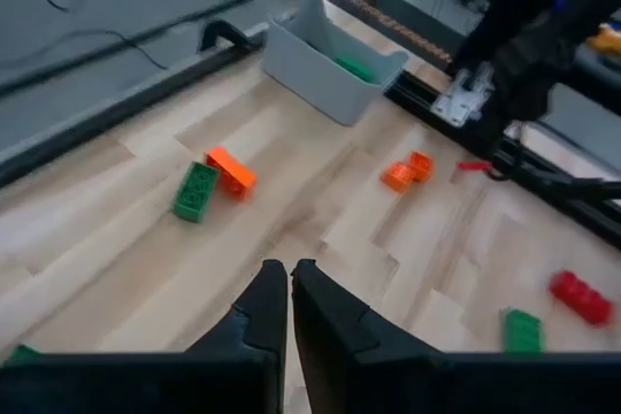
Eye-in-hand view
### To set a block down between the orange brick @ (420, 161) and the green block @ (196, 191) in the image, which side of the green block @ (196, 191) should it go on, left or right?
Right.

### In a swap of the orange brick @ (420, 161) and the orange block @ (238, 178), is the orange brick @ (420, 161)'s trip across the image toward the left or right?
Left.

